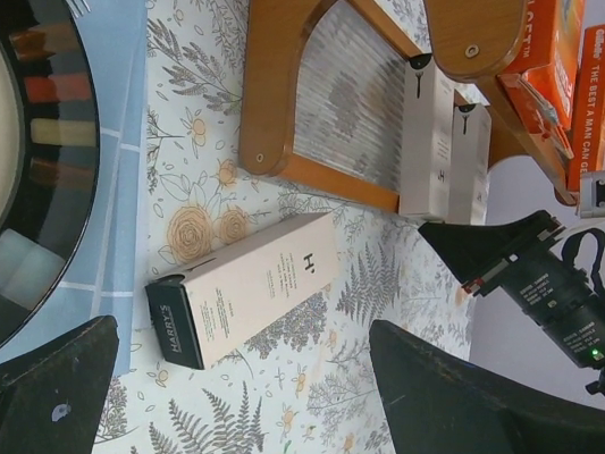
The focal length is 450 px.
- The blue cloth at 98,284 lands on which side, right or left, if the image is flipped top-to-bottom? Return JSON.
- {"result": "left"}
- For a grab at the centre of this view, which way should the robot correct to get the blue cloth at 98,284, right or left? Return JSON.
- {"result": "left"}
